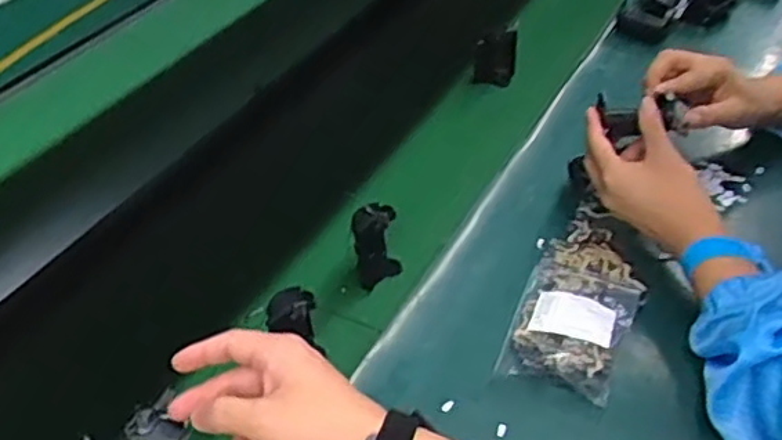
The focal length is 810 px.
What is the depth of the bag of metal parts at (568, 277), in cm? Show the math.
Endpoints: (604, 245), (554, 381)
Actual size ≈ 12.8 cm
Apparent size = √((604 − 554)² + (381 − 245)²) = 145 px
Depth = focal length × actual size ÷ apparent size = 810 × 12.8 ÷ 145 = 71.5 cm
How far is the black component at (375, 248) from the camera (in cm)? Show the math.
Endpoints: (362, 206), (371, 291)
Actual size ≈ 8.1 cm
Apparent size = √((371 − 362)² + (291 − 206)²) = 85 px
Depth = focal length × actual size ÷ apparent size = 810 × 8.1 ÷ 85 = 77.2 cm
